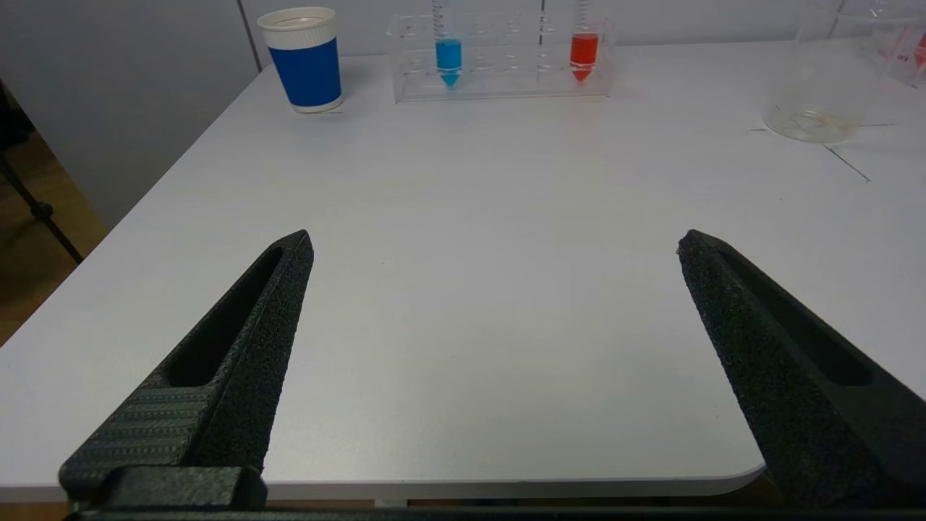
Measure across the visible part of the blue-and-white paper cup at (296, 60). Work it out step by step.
Physical size: about 6.6 cm
Edge pixels: (274, 62), (337, 57)
Size in the image = sqrt((337 - 274)^2 + (62 - 57)^2) = 63 px
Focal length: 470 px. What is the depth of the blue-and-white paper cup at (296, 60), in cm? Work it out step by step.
Depth = focal length * physical size / size in the image = 470 * 6.6 / 63 = 49.2 cm
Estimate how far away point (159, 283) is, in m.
0.319
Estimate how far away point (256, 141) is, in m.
0.476
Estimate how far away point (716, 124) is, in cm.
46.7
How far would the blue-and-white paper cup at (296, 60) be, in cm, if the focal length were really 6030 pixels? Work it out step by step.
Depth = focal length * physical size / size in the image = 6030 * 6.6 / 63 = 631.7 cm
